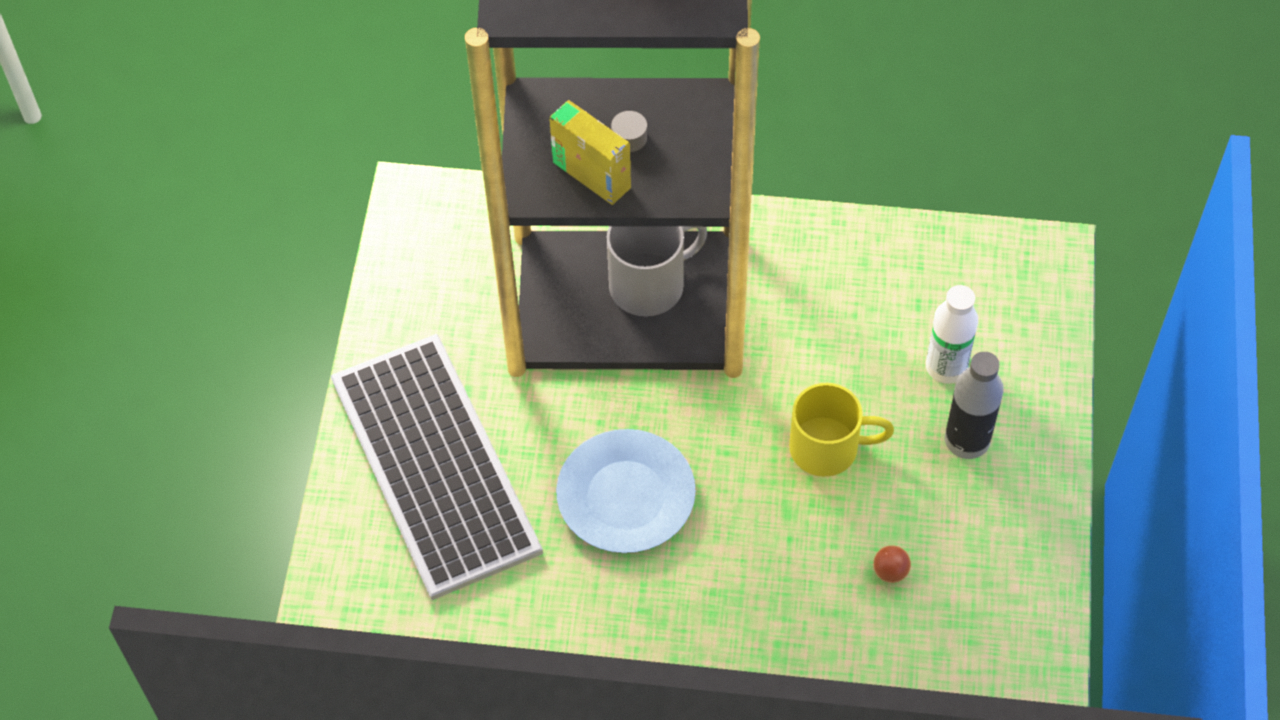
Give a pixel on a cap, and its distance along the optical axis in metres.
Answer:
(631, 128), 2.251 metres

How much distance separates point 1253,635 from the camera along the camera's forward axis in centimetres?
211.1

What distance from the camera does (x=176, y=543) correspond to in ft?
10.177

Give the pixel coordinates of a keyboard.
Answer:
(436,467)

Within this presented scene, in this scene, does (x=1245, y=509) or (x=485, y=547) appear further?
(x=485, y=547)

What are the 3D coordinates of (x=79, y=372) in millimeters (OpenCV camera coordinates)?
(-831, 19, 3250)

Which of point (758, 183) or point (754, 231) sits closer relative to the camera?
point (754, 231)

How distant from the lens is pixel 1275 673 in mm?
2978

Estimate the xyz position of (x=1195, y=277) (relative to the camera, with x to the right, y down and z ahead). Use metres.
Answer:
(0.648, -0.096, 2.557)

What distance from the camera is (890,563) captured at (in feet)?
7.573

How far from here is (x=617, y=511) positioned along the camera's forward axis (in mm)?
2382

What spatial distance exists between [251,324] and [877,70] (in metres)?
1.074

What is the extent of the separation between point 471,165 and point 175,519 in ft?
2.409

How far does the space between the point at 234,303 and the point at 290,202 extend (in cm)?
19.8

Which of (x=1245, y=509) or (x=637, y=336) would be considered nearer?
(x=1245, y=509)

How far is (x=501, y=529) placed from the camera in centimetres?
235.9

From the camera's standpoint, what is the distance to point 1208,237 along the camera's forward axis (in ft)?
8.193

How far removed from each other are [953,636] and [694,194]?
540 mm

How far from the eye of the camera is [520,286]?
2.520 m
